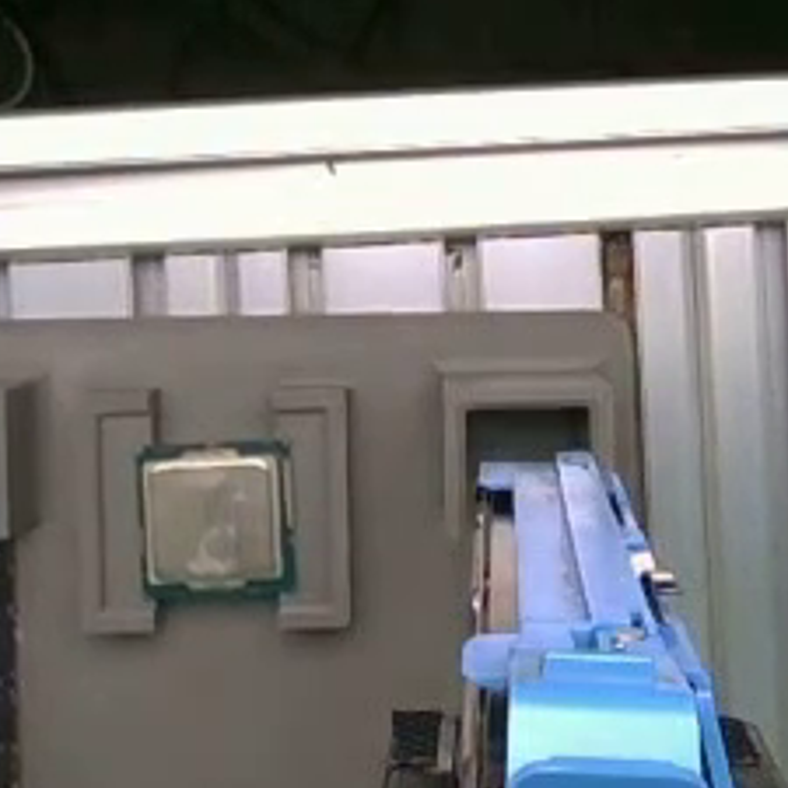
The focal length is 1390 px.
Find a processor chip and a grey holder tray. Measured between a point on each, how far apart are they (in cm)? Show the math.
Processor chip: at (215, 523), depth: about 33.4 cm
Grey holder tray: at (404, 607), depth: about 34.6 cm
Difference across the image: about 5.1 cm
Depth difference = 34.6 - 33.4 = 1.2 cm
Total distance = sqrt(difference across the image^2 + depth difference^2) = sqrt(5.1^2 + 1.2^2) = 5.2 cm
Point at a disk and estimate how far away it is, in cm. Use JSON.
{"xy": [593, 726], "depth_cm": 12.1}
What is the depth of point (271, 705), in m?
0.345
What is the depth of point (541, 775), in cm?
11.6
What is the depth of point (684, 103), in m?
0.357
